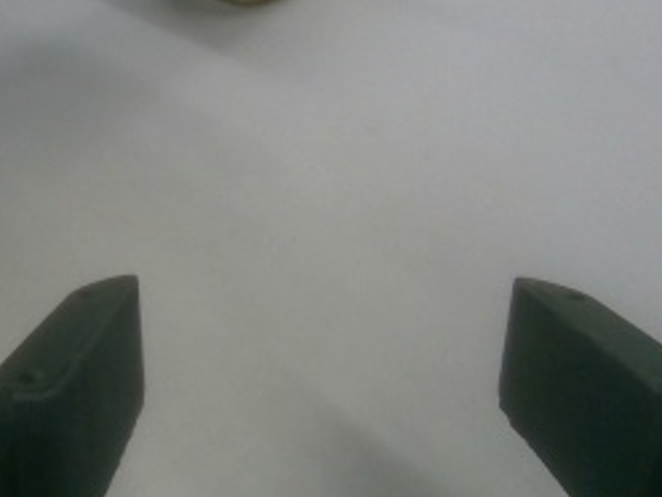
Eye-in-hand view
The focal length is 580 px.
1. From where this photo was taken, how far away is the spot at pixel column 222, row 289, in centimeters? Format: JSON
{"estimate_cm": 17.8}
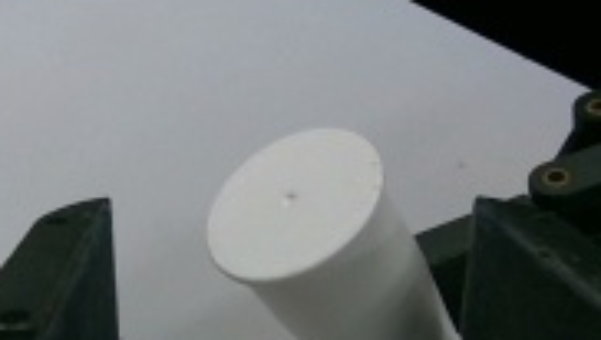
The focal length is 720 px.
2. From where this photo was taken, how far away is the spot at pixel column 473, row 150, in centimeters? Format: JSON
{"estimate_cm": 38.5}
